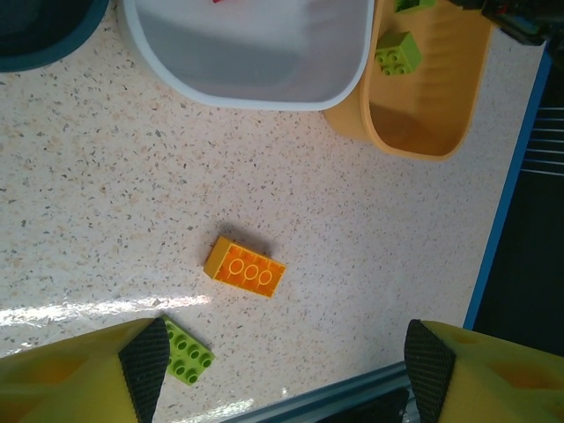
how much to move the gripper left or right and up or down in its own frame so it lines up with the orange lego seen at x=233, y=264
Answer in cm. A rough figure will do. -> The alignment correction needed for the orange lego seen at x=233, y=264 in the gripper frame is 4 centimetres to the left and 9 centimetres down.
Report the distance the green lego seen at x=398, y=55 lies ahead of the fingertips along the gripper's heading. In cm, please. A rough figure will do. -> About 27 centimetres, forward only.
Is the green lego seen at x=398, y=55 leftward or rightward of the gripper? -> Should be right.
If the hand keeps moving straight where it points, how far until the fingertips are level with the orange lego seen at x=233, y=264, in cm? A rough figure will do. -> Around 15 centimetres to go.
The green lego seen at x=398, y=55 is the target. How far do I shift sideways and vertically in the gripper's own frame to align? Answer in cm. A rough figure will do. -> The alignment correction needed for the green lego seen at x=398, y=55 in gripper coordinates is 10 centimetres to the right and 6 centimetres up.
